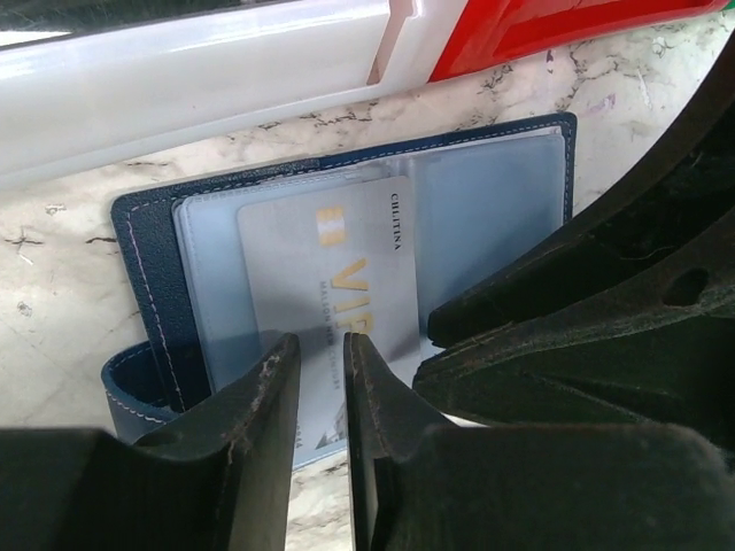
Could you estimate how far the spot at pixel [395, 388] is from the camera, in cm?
9.8

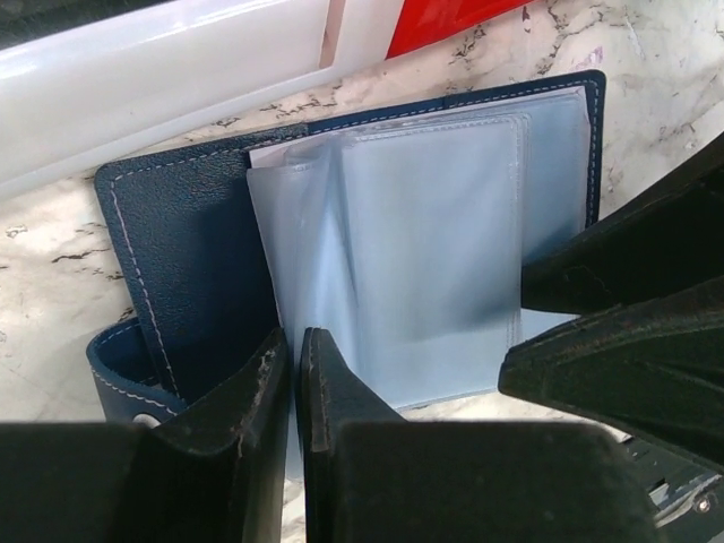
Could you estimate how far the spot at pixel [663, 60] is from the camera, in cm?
20.7

